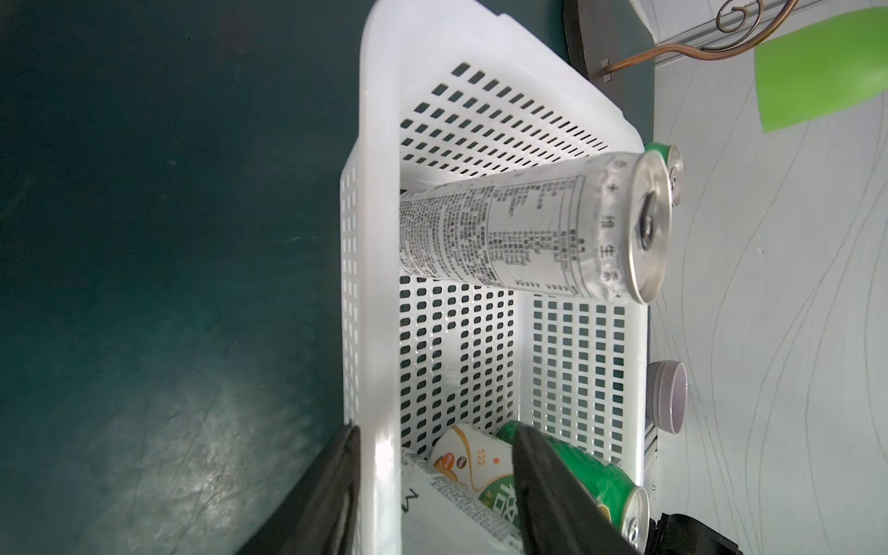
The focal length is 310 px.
A hand reaching in from which edge of the photo is more likely to knock the green can @ column 602, row 477, right or left?
A: left B: right
B
If this image were rotated 180 degrees, which side of the silver-white printed can @ column 562, row 228 would the gripper be on, left or right?
A: right B: left
A
Which image half, right or left, should the arm drop a lid in so it shares a side with the green can @ column 602, row 477?
A: right B: left
A
